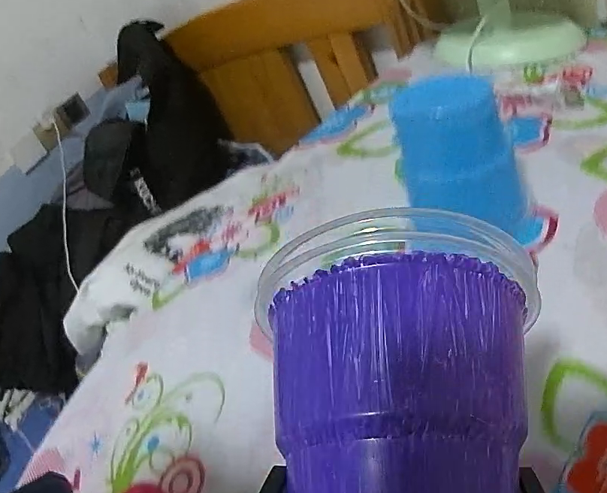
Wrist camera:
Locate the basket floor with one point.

I'd need a view that shows the basket floor, and this one doesn't.

Range to the blue cup?

The blue cup is at a depth of 8.2 inches.

Tell me how far into the scene point x=388, y=286 sits, measured from the camera.

Point x=388, y=286 sits 3.6 inches from the camera.

Which would the camera see as farther away: the purple cup at x=402, y=425 or point x=204, y=83?

Out of the purple cup at x=402, y=425 and point x=204, y=83, the one further from the camera is point x=204, y=83.

What's the spatial distance between point x=493, y=304 and point x=327, y=177?

Taking depth into account, point x=493, y=304 and point x=327, y=177 are 10.8 inches apart.

